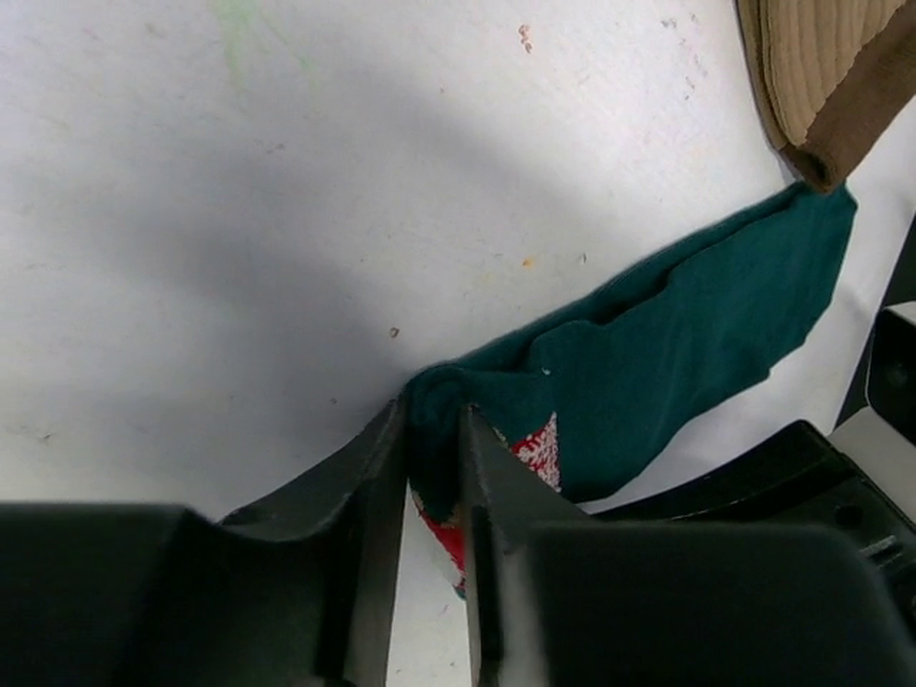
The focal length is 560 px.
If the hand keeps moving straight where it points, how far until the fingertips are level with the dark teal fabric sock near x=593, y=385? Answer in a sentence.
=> In the pointing direction, the distance still to close between the jaws and the dark teal fabric sock near x=593, y=385 is 1.1 in.
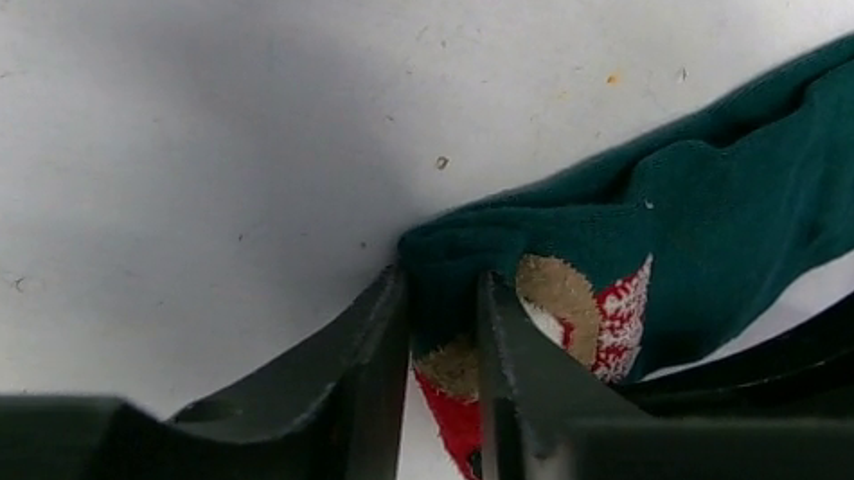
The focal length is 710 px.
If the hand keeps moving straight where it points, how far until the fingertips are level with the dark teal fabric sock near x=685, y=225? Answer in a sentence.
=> In the pointing direction, the distance still to close between the jaws and the dark teal fabric sock near x=685, y=225 is 1.3 in.
